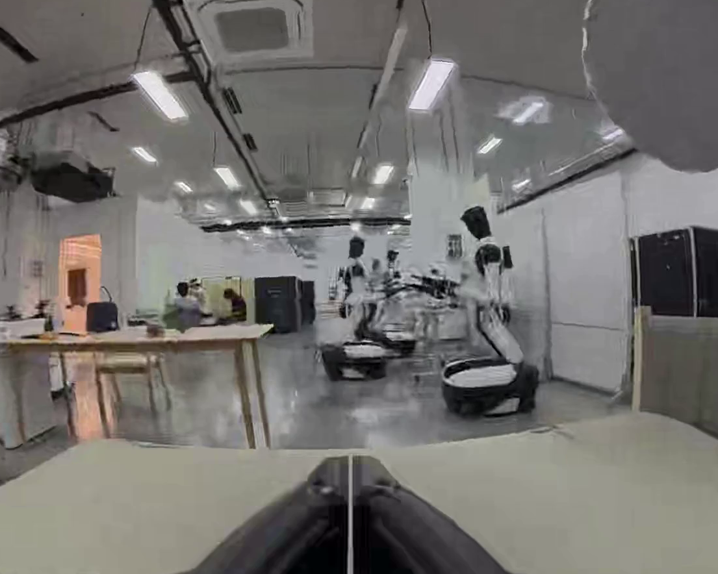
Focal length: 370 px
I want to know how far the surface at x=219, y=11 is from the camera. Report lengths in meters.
2.311 meters

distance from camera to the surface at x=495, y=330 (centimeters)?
257.0 centimeters

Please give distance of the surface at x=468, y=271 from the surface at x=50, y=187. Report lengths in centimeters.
700.1 centimeters

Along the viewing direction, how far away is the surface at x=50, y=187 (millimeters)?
4989 millimeters

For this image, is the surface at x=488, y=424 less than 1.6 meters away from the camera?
no

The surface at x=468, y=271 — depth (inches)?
105.9 inches

